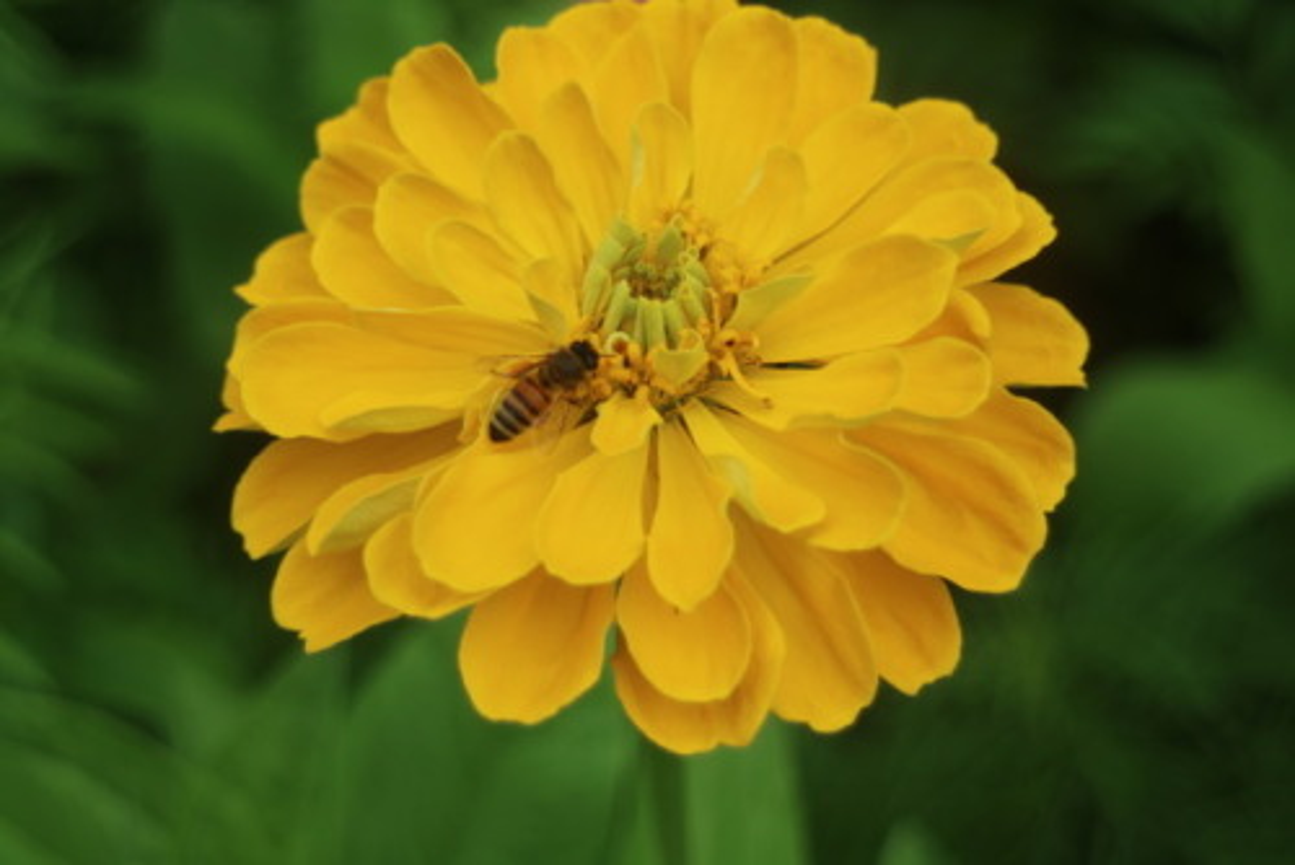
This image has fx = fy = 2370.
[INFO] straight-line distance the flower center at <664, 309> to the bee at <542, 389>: 2cm.
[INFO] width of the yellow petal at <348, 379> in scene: 1cm.
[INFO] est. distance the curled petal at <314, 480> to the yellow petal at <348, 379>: 1cm.
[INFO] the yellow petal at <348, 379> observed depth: 22cm.
